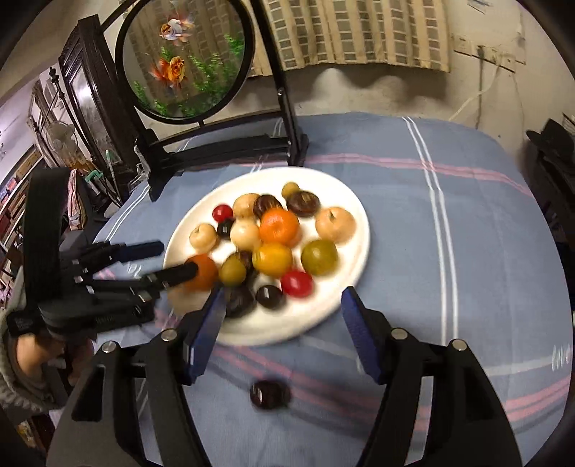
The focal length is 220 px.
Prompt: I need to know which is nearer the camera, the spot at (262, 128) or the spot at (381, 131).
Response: The spot at (381, 131).

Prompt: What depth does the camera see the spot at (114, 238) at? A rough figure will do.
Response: 383 mm.

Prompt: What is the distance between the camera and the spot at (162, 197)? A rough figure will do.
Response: 437 mm.

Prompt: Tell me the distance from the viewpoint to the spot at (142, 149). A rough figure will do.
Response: 403 mm.

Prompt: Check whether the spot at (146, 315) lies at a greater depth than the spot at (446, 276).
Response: No.

